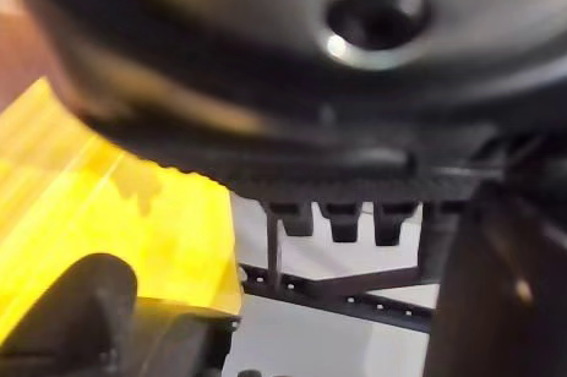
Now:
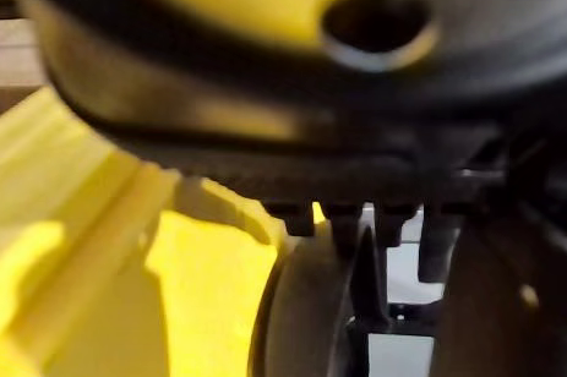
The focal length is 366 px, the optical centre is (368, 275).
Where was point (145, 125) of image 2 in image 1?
on the gripper
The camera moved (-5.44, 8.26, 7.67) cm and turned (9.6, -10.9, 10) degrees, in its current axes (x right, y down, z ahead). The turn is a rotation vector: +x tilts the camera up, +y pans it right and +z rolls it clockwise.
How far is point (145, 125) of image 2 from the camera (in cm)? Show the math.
In image 1: it moves with the camera, so can't triangulate
Estimated depth ≈ 5.0 cm
